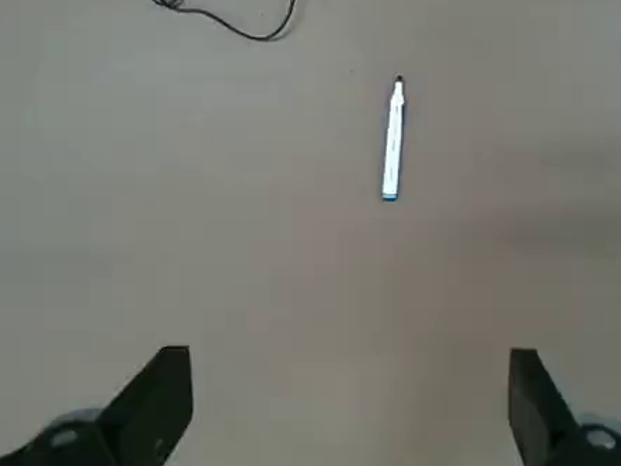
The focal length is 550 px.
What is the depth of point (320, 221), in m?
0.62
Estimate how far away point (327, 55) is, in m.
0.59
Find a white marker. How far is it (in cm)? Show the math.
Location: (397, 103)
Edge pixels: (389, 201), (399, 77)
Size in the image = sqrt((399 - 389)**2 + (201 - 77)**2) = 124 px
Actual size ~ 13.7 cm
Distance = focal length * actual size / size in the image = 550 * 13.7 / 124 = 60.8 cm
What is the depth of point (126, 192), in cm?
62.6
